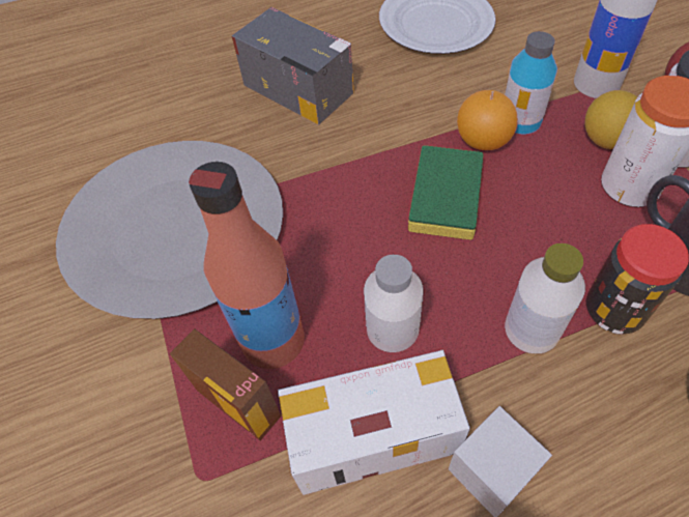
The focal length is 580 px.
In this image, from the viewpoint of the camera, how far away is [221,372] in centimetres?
46.2

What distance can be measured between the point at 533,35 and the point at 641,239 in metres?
0.272

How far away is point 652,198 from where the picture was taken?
572 millimetres

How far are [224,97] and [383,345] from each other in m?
0.410

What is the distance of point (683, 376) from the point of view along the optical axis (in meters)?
0.520

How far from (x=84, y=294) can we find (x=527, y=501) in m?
0.451

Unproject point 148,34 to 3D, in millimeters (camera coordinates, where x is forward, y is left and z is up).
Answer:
(846, 274, 315)

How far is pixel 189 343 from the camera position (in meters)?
0.477

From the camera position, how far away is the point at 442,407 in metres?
0.449

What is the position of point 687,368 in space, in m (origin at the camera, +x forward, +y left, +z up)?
(0.524, -0.321, -0.103)

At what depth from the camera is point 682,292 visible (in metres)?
0.563

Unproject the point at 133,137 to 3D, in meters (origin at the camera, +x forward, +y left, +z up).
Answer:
(0.734, 0.256, 0.148)

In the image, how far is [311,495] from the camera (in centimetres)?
48.8

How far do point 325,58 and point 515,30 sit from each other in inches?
12.18

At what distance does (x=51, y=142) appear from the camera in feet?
2.415

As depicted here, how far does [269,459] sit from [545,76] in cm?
48.5

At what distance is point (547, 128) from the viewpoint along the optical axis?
0.701 m
